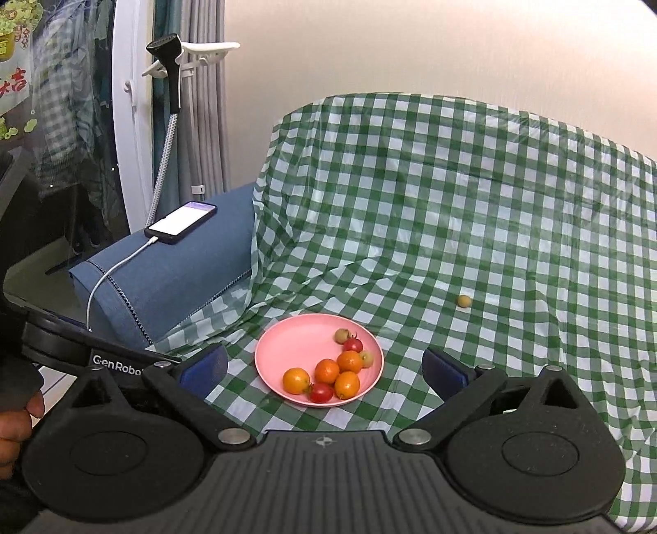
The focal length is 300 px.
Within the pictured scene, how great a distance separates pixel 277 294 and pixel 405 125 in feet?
1.764

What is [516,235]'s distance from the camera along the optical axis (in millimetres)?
647

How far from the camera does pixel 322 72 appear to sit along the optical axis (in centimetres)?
87.6

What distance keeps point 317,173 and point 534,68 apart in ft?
2.435

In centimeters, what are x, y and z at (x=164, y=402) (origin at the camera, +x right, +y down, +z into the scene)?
(-4.3, 3.4, 6.9)

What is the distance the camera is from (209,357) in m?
0.113

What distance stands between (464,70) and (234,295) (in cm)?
87.1

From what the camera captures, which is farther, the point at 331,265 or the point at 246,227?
the point at 331,265

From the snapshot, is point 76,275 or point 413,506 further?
point 76,275

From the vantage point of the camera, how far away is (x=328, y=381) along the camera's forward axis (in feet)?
1.373

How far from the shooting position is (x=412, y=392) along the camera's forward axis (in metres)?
0.425

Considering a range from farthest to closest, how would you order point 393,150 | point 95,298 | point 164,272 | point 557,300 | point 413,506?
point 393,150 → point 557,300 → point 164,272 → point 95,298 → point 413,506

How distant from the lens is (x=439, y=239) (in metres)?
0.718

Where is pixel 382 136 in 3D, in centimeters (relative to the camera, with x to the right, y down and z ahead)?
(15.2, -36.1, 74.4)

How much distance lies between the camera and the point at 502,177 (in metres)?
0.656

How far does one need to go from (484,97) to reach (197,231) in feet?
2.753

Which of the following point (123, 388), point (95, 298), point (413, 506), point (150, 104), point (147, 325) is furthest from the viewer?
point (150, 104)

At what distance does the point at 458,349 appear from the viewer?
1.646 ft

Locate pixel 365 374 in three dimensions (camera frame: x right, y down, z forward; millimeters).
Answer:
(62, 151, 447)

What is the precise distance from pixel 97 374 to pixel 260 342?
0.411 m

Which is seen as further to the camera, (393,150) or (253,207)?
(393,150)

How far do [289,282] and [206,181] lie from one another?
2.267 ft

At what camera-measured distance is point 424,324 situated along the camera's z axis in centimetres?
56.7
